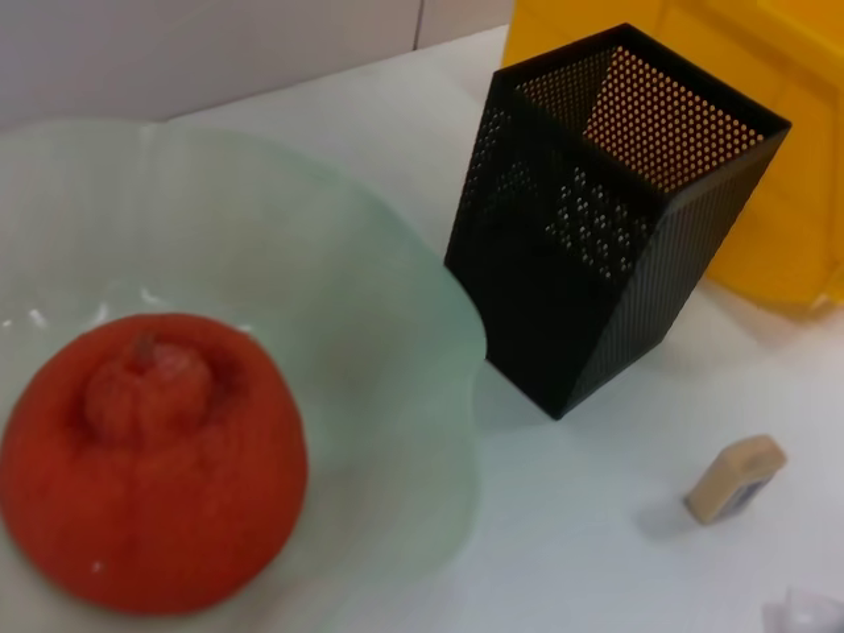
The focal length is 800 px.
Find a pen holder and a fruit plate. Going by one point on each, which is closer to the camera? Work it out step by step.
Pen holder: at (640, 205), depth ≈ 23.1 cm
Fruit plate: at (129, 218), depth ≈ 29.3 cm
Depths: 23.1 < 29.3
Closer to the camera: pen holder
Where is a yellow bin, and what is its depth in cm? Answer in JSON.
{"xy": [778, 49], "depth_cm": 29.2}
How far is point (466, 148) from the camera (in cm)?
40.8
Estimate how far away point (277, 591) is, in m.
0.235
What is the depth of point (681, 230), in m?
0.246
